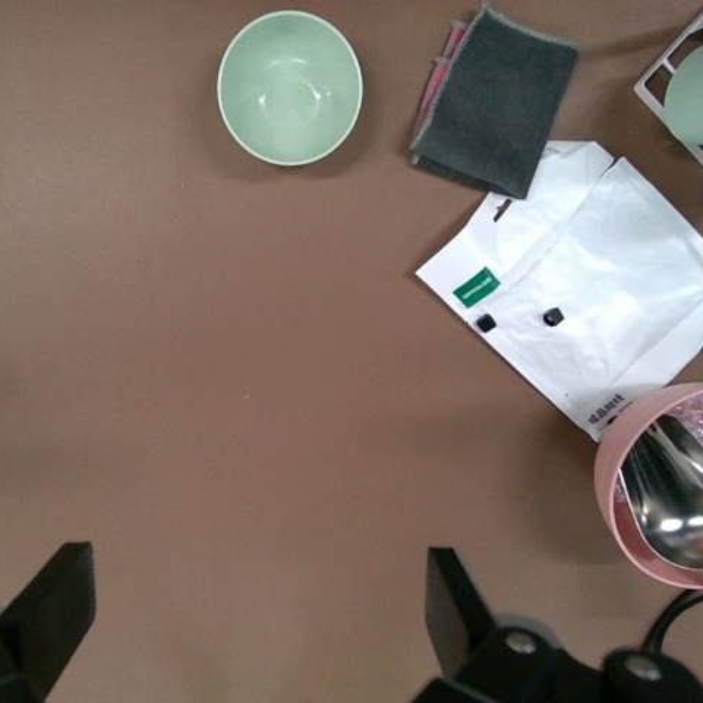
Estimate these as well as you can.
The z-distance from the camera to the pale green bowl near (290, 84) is 20.0 inches.
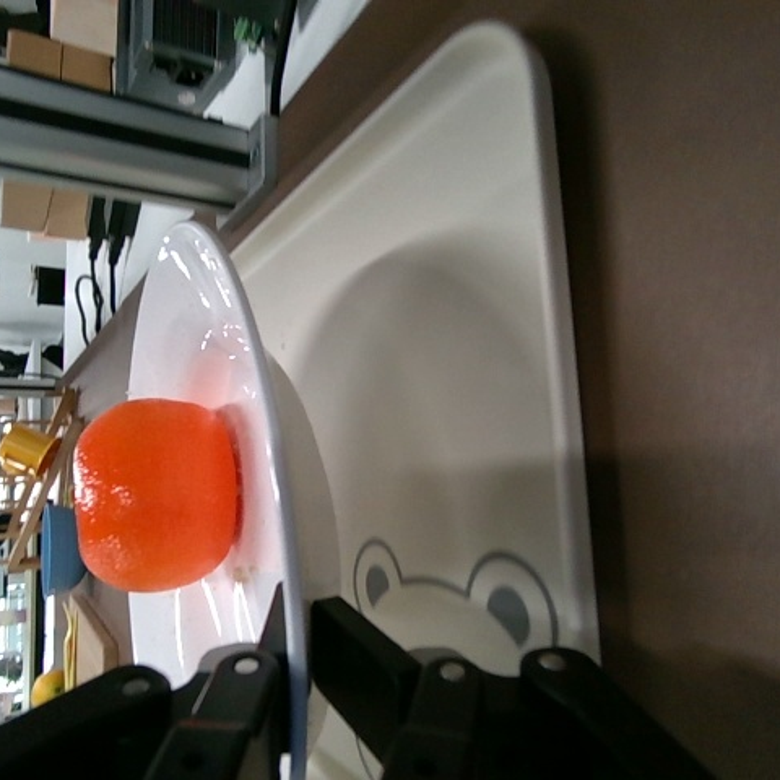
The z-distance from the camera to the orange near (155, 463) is 8.4 inches.
